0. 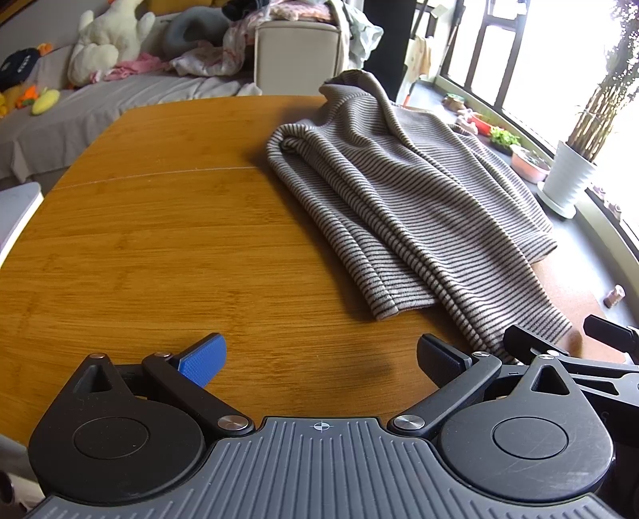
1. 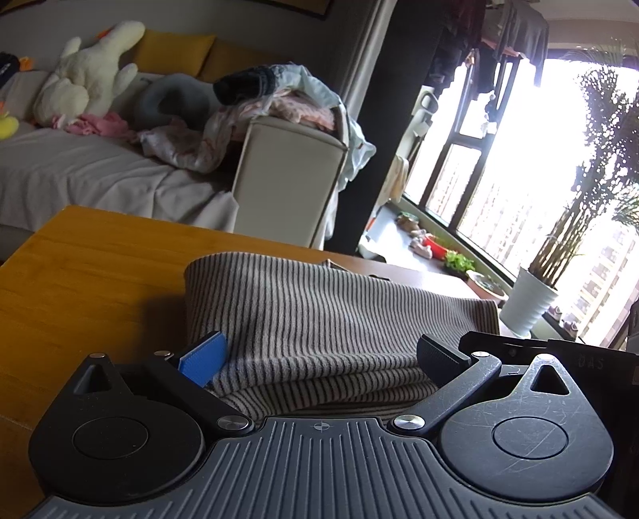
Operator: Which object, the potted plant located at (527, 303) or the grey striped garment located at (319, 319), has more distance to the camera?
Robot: potted plant
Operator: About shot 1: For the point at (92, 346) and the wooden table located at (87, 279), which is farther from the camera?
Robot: wooden table located at (87, 279)
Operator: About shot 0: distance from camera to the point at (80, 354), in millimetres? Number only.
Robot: 132
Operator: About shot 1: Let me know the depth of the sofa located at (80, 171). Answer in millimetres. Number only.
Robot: 561
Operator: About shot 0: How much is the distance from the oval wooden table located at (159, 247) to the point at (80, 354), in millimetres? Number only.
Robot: 98
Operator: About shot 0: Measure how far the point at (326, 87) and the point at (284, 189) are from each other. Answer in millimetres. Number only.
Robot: 197
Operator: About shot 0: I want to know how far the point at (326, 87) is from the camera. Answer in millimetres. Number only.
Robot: 351
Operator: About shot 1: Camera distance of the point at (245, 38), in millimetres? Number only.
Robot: 1115
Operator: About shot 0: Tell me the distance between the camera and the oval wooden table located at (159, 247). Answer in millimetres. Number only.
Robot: 198
